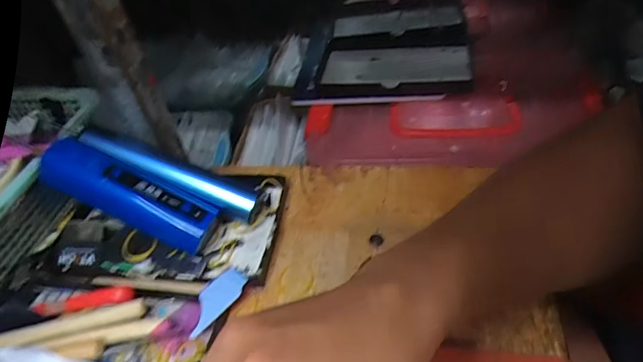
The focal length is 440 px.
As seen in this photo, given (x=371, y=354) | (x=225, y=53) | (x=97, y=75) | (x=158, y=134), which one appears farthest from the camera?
(x=225, y=53)

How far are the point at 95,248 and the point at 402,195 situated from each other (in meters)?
0.245

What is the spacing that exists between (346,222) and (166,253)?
14.1cm

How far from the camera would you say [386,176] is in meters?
0.375

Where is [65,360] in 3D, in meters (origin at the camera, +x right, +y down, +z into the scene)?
(-0.159, 0.112, 0.273)

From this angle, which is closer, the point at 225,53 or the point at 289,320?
the point at 289,320

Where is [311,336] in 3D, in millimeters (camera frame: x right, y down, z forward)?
(-4, 64, 181)

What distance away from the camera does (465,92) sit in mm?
471

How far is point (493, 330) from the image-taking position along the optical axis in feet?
0.896

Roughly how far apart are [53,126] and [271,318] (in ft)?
1.126

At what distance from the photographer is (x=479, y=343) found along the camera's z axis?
275 mm

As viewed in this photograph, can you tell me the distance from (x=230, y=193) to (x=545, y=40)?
432 mm

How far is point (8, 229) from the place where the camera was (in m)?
0.320

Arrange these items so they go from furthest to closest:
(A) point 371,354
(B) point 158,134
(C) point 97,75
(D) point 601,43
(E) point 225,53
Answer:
(E) point 225,53, (D) point 601,43, (B) point 158,134, (C) point 97,75, (A) point 371,354

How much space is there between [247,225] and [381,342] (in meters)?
0.189

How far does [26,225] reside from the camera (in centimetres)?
33.5

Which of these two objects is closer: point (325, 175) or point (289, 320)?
point (289, 320)

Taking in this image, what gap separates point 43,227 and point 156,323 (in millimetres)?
143

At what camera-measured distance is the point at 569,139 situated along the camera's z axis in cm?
32.8

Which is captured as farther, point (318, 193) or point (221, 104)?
point (221, 104)

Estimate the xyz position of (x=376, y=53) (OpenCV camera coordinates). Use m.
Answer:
(0.067, -0.154, 0.531)

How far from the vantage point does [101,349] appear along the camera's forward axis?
27.8cm

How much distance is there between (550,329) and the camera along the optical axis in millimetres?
270
